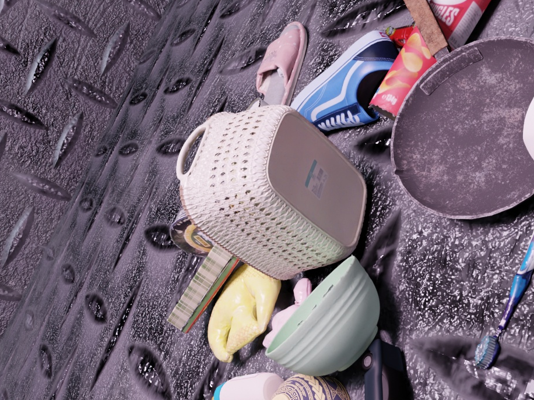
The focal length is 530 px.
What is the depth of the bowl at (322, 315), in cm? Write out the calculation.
Endpoints: (364, 268), (279, 364)
Physical size ≈ 14.5 cm
Size in the image = √((364 − 279)² + (364 − 268)²) = 128 px
Depth = focal length × physical size / size in the image = 530 × 14.5 / 128 = 60.0 cm
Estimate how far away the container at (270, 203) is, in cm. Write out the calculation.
Endpoints: (179, 192), (366, 192)
Physical size ≈ 24.6 cm
Size in the image = 366 − 179 = 187 px
Depth = focal length × physical size / size in the image = 530 × 24.6 / 187 = 69.7 cm
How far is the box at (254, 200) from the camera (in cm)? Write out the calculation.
Endpoints: (243, 142), (243, 258)
Physical size ≈ 18.9 cm
Size in the image = 258 − 142 = 116 px
Depth = focal length × physical size / size in the image = 530 × 18.9 / 116 = 86.4 cm
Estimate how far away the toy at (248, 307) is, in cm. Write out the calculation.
Endpoints: (262, 273), (220, 361)
Physical size ≈ 14.9 cm
Size in the image = √((262 − 220)² + (361 − 273)²) = 98 px
Depth = focal length × physical size / size in the image = 530 × 14.9 / 98 = 80.6 cm
